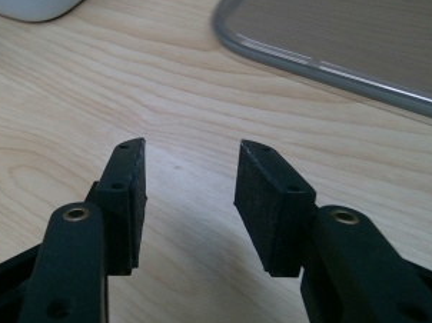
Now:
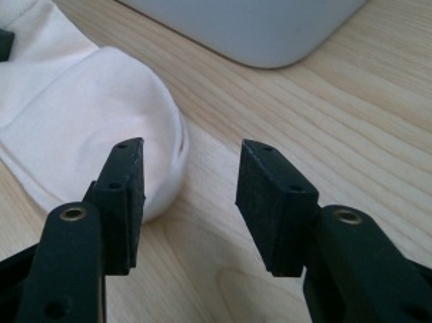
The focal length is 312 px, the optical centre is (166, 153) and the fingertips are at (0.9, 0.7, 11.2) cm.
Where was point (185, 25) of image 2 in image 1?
out of view
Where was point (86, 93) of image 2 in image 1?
out of view
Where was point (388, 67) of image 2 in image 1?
[128, 6]
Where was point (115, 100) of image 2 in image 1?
out of view
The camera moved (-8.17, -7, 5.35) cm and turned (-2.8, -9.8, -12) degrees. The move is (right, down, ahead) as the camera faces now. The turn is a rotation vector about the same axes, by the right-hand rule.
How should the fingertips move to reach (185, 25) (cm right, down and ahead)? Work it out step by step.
Match in image 1: out of view, so can't triangulate
Depth: about 18.4 cm
Right of the camera: about 1.1 cm
Down from the camera: about -7.7 cm
From the fingertips = (right, down, depth) - fingertips = (1.1, -7.7, 18.4) - (0.9, 0.7, 11.2) = (0.2, -8.4, 7.2) cm
If I closed now, would that point be between the fingertips? no
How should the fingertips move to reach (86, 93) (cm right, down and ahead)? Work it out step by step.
Match in image 1: out of view, so can't triangulate
Depth: about 16.0 cm
Right of the camera = (x - centre x) * depth / focal length = (86 - 166) * 16.0 / 312 = -4.1 cm
Down from the camera = (y - centre y) * depth / focal length = (93 - 153) * 16.0 / 312 = -3.1 cm
From the fingertips = (right, down, depth) - fingertips = (-4.1, -3.1, 16.0) - (0.9, 0.7, 11.2) = (-5.0, -3.8, 4.8) cm
If I closed now, would that point be between the fingertips? no
